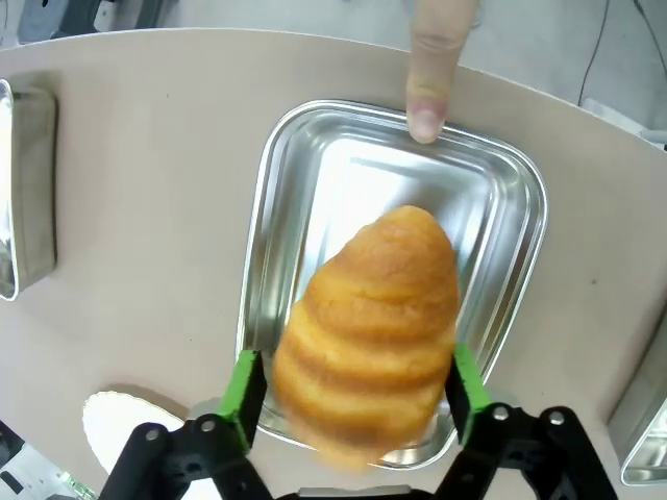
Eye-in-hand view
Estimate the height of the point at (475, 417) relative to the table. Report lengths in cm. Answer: Approx. 12.7 centimeters.
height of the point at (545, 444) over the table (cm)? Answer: Approx. 13.8 centimeters.
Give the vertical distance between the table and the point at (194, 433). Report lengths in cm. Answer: Approx. 14.6 centimeters.
